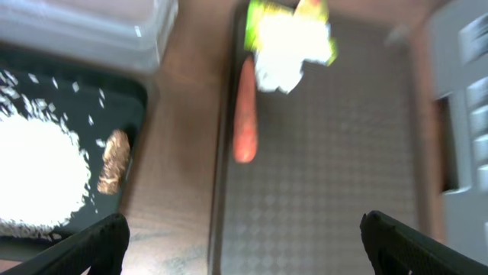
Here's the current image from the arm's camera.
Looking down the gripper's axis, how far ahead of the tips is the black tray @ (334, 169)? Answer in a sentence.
The approach-axis offset between the TCP and the black tray @ (334, 169) is 212 millimetres.
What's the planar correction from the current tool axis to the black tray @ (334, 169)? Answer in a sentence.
To line the gripper up with the black tray @ (334, 169) in its own frame, it should move 120 millimetres to the right and 114 millimetres down.
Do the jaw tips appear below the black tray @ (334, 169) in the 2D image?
Yes.
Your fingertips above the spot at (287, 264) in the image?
Yes.
